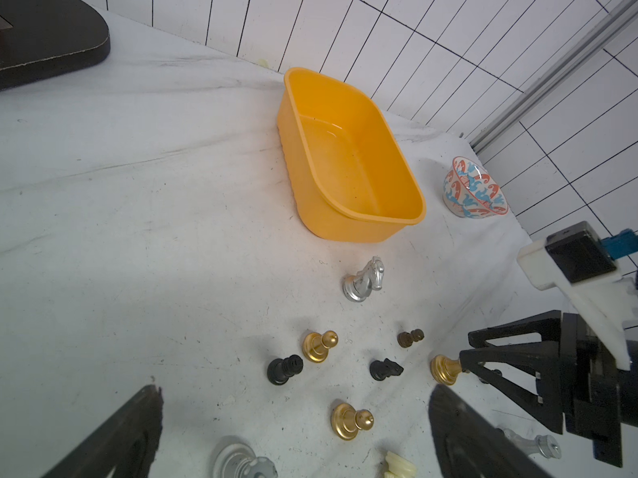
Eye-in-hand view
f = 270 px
How far in front of the end effector tip, along its axis, is the black pawn at (281,368) (centimetres)? Number only.
8.3

Sideways move to line up with the black pawn at (281,368), please. In centimetres, please.
left 0.5

